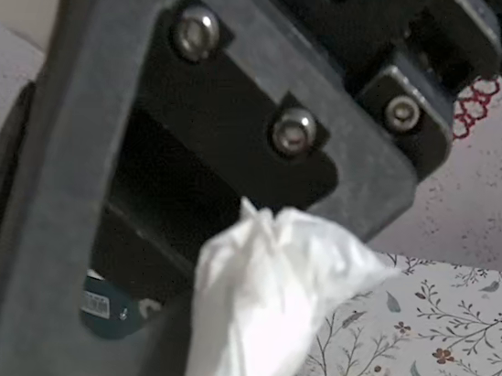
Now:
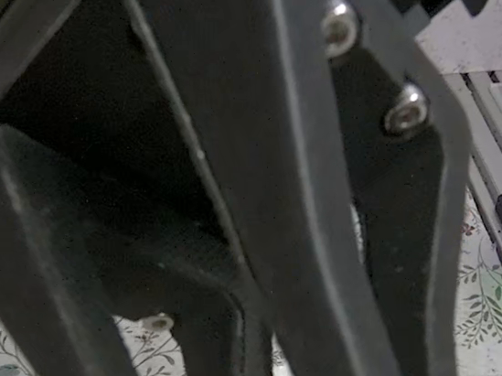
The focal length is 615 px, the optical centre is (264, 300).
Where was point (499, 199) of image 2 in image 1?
out of view
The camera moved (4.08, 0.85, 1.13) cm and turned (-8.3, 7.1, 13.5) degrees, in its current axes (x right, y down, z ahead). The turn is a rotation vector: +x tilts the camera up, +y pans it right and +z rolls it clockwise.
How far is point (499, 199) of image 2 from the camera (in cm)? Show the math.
Same point in image 1: out of view, so can't triangulate
Depth by eye ≈ 53.0 cm
